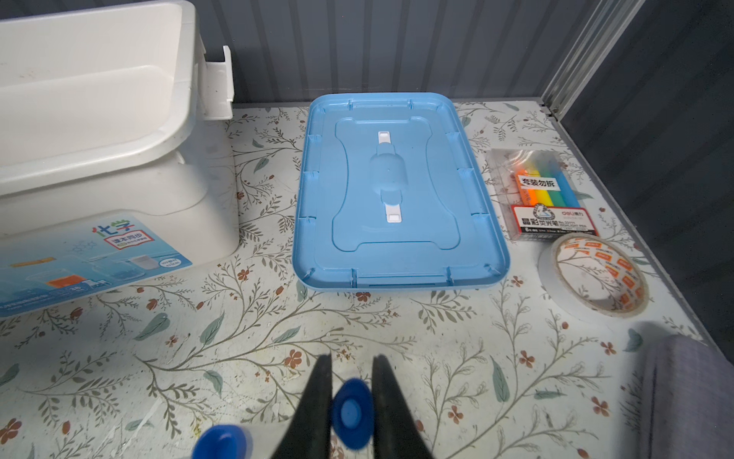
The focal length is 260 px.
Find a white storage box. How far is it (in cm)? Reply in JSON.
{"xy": [118, 201], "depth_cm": 18.7}
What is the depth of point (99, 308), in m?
0.28
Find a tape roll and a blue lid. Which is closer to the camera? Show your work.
Tape roll: at (595, 282), depth ≈ 28.6 cm
Blue lid: at (396, 220), depth ≈ 32.3 cm
Comparison: 28.6 < 32.3
Closer: tape roll
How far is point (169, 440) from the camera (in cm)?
21.7
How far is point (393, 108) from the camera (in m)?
0.45
